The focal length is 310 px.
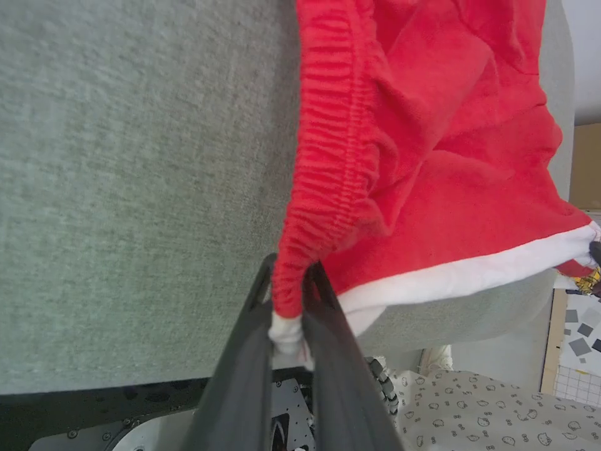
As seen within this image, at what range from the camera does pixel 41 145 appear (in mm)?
82

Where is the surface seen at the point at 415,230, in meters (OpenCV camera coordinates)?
(0.060, 0.003, 0.160)

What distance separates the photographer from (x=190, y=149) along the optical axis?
0.351ft

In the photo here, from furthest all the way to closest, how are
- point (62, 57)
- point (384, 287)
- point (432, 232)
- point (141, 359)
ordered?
point (432, 232) > point (384, 287) > point (141, 359) > point (62, 57)

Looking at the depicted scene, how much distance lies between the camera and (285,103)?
12.5 centimetres

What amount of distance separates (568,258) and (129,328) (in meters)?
0.30

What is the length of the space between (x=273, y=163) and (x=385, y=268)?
6.9 cm

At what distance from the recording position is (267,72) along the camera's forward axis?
11.8 centimetres

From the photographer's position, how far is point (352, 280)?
0.433 ft

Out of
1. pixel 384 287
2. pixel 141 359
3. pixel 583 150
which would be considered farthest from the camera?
pixel 583 150

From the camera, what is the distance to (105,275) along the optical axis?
9.6cm

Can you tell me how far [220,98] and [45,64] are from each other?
0.05 m

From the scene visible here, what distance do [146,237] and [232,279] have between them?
3.7cm

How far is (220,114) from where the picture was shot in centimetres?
11.1

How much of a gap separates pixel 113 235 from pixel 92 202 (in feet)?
0.04

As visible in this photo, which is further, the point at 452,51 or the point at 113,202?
the point at 452,51

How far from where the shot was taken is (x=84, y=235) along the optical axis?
0.09m

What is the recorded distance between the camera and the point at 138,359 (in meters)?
0.11

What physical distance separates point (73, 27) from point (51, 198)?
4.7 centimetres

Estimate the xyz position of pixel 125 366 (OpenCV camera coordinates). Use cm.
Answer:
(-6.2, 5.0, 10.5)

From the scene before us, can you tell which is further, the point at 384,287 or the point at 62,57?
the point at 384,287

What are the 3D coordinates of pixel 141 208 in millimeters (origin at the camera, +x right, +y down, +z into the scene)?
(-52, -6, 101)

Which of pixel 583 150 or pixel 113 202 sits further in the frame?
pixel 583 150
